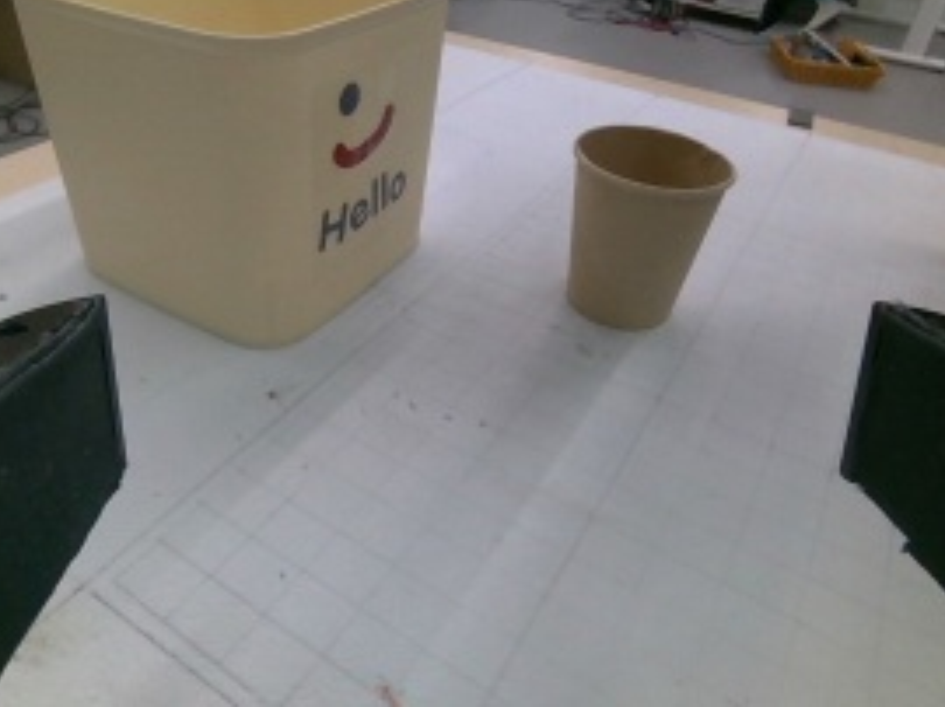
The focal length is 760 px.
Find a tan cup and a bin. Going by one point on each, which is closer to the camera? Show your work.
Tan cup: pixel (645, 187), depth ≈ 33.2 cm
Bin: pixel (239, 50), depth ≈ 27.5 cm
Depths: 27.5 < 33.2
Closer to the camera: bin
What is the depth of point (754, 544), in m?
0.28
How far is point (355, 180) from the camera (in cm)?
34.5
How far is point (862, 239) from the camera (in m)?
0.50
